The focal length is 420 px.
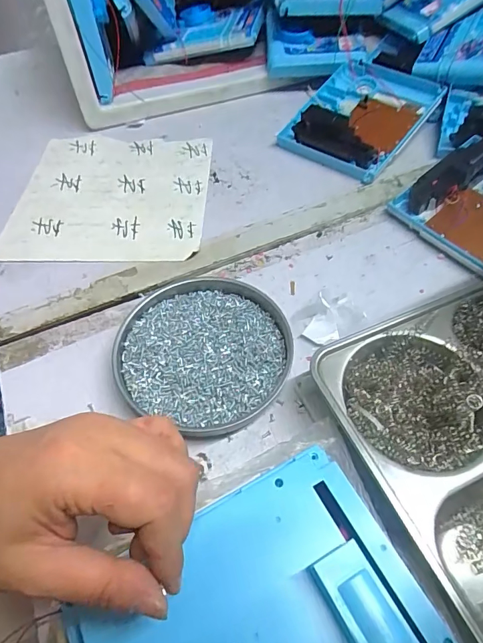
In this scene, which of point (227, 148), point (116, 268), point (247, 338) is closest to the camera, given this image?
point (247, 338)

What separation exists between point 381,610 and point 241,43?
64.2 centimetres

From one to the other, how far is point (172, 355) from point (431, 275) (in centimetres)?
25.1

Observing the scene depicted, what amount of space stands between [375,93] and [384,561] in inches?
20.64

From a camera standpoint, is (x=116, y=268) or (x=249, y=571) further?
(x=116, y=268)

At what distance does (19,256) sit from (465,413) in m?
0.411

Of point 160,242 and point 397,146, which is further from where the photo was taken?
point 397,146

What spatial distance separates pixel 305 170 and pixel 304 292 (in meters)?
0.174

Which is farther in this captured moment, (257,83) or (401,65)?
(257,83)

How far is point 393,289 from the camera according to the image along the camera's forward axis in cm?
38.4

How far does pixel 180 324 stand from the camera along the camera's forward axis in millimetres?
353

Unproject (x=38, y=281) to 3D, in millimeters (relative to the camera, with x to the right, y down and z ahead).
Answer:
(-194, -39, 397)

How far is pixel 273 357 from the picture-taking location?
1.088ft

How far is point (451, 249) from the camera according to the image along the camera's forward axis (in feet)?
1.300

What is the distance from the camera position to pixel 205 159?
49.9 cm

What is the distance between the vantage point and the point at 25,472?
0.538 feet

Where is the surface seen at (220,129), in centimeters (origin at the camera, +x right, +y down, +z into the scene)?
(-2.7, -25.0, 54.0)

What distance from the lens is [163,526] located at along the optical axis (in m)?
0.168

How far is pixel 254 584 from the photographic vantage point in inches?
8.02

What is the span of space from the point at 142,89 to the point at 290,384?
0.461m

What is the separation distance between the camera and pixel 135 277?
1.284ft

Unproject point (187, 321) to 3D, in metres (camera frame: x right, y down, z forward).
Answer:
(-0.046, 0.000, 0.356)

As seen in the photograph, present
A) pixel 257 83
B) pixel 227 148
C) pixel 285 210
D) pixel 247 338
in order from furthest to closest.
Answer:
pixel 257 83, pixel 227 148, pixel 285 210, pixel 247 338
